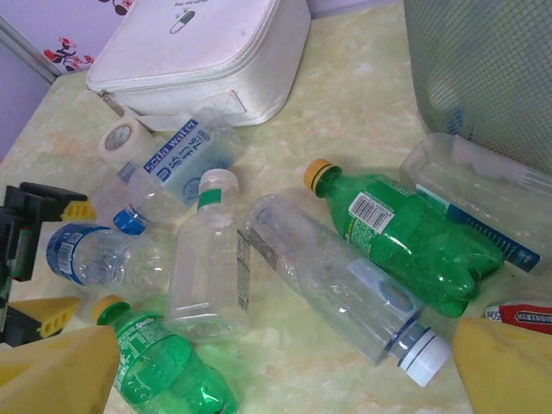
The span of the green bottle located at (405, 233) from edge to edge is 5.7 centimeters.
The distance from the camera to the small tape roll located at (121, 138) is 44.0 centimeters.
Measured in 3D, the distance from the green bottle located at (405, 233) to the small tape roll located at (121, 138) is 37.9 centimeters.
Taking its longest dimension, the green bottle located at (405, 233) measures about 15.6 centimeters.
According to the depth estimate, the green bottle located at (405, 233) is 22.5 centimeters from the camera.
